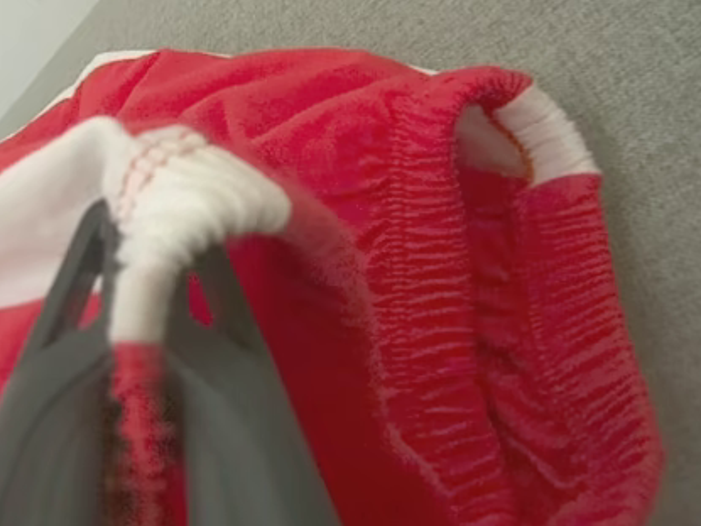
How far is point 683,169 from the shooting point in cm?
15.5

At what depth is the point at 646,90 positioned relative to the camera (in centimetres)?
16.4

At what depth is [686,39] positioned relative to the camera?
161mm

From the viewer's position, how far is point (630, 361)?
15.4 cm

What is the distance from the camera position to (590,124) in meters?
0.17

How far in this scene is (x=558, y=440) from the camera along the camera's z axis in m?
0.15

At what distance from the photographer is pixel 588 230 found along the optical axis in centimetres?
16.4

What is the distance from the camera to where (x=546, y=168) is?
0.17 metres
